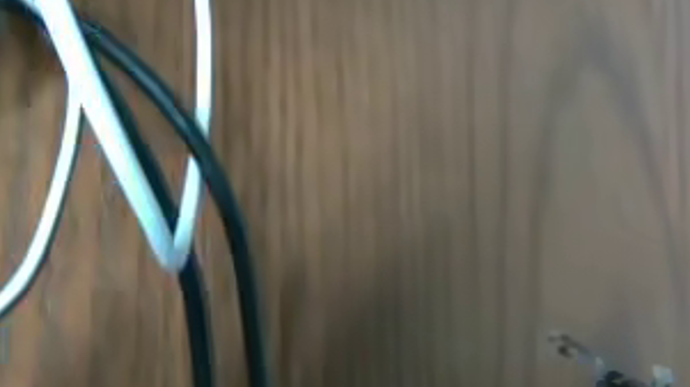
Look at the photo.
Along the camera's viewing axis, point (225, 360) is 196 mm out.
Between point (571, 358) and point (393, 225), the nearer to the camera turns out to be point (393, 225).
The z-distance from the camera to point (519, 3) is 268 mm.
From where the picture was taken, point (507, 264) is about 255 mm away.
